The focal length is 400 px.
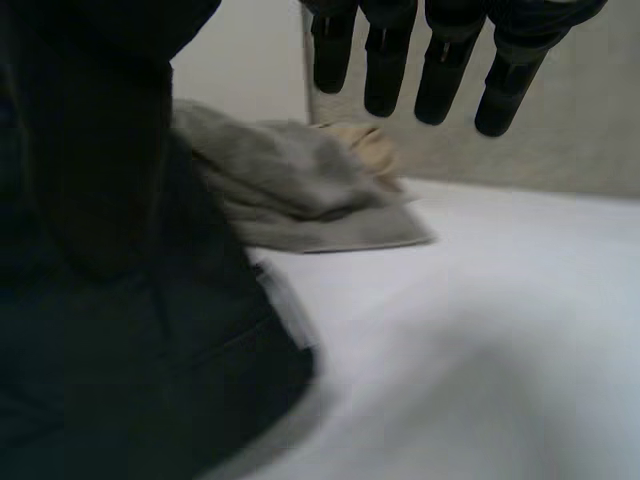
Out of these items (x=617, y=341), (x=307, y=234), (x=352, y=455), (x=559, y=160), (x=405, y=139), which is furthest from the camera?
(x=405, y=139)

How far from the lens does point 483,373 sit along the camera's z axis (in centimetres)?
19.6

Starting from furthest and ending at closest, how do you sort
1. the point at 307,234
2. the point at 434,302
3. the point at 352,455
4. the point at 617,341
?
the point at 307,234, the point at 434,302, the point at 617,341, the point at 352,455

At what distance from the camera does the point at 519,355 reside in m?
0.21

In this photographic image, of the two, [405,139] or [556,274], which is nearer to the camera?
[556,274]

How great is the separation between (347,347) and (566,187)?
47.9 centimetres

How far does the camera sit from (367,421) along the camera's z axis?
171 mm

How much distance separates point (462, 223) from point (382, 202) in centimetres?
9.6

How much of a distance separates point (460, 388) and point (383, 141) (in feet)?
1.35

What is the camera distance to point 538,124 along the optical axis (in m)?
0.55

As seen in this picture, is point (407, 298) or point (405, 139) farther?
point (405, 139)

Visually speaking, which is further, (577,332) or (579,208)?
(579,208)

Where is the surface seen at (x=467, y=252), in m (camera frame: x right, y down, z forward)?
(0.136, 0.014, 0.353)

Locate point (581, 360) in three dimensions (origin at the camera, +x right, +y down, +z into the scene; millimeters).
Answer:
(136, 63, 199)

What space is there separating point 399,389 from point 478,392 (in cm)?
3.6

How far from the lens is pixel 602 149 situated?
50.4 centimetres

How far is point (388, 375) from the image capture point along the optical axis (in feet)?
0.65

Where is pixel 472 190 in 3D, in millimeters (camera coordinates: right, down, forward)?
(235, -70, 591)

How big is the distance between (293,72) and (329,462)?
2.649 ft

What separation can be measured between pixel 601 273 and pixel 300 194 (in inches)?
11.12

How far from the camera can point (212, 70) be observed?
784mm

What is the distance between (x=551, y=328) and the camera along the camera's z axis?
0.752 ft

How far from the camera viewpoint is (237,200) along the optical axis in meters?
0.43
